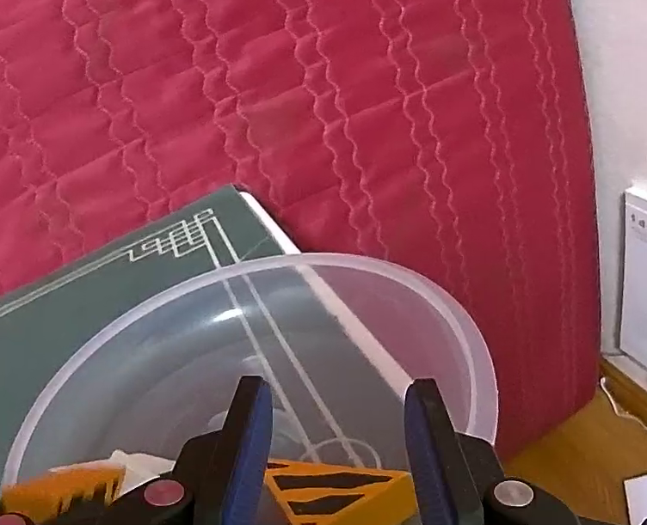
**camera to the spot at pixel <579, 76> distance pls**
647 mm

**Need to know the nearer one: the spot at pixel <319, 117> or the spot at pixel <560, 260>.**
the spot at pixel <319, 117>

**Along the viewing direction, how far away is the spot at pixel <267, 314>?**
299 mm

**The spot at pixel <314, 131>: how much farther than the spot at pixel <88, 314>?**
157 mm

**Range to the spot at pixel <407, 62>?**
548 mm

